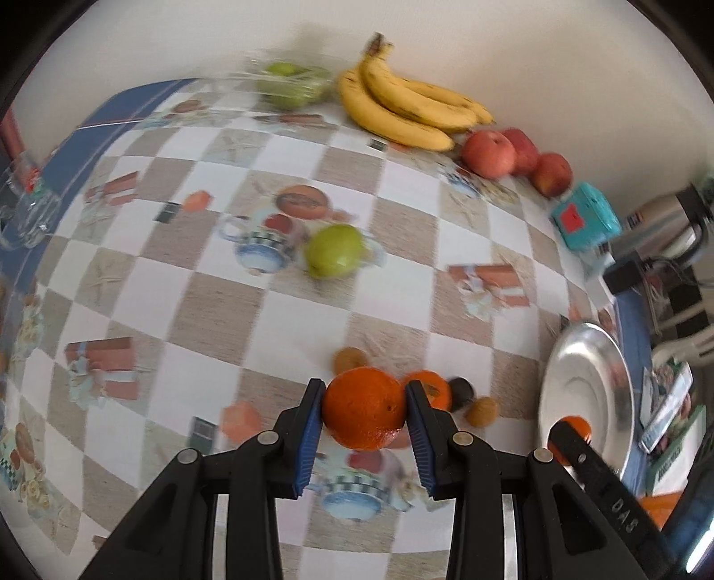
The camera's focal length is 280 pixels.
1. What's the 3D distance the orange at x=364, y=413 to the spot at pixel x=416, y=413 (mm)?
19 mm.
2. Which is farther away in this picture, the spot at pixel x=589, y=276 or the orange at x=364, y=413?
The spot at pixel x=589, y=276.
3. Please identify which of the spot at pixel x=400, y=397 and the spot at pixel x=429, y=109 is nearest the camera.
The spot at pixel x=400, y=397.
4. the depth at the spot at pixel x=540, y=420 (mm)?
177 mm.
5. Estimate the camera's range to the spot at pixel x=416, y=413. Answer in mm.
90 mm.
